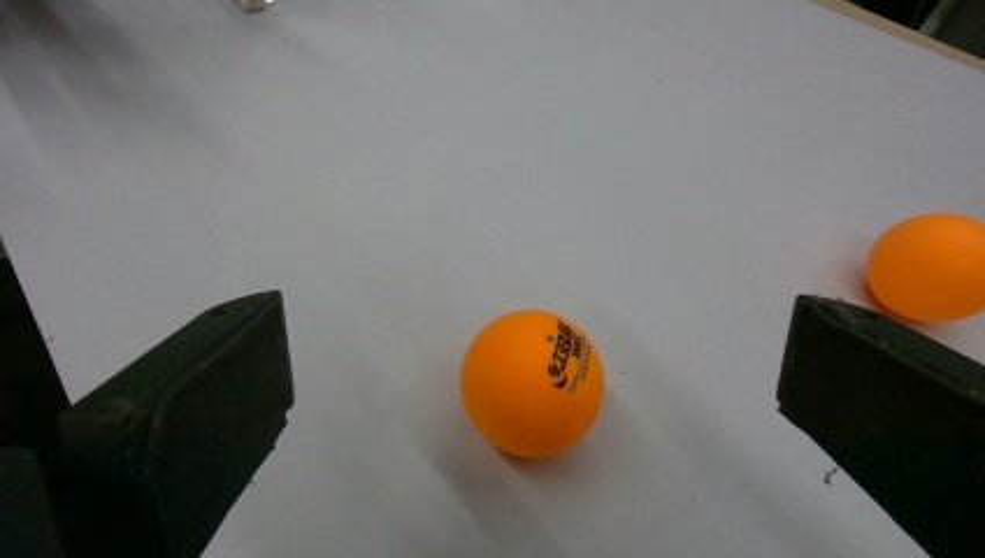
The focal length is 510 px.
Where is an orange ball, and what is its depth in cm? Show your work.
Location: (530, 366)
Edges: (481, 331), (583, 433)
Apparent span = √((583 − 481)² + (433 − 331)²) = 144 px
Real span ≈ 3.7 cm
Distance from the camera = focal length × real span ÷ apparent span = 510 × 3.7 ÷ 144 = 13.1 cm
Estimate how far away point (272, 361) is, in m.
0.08
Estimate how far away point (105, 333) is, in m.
0.16
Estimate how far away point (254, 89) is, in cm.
24.8
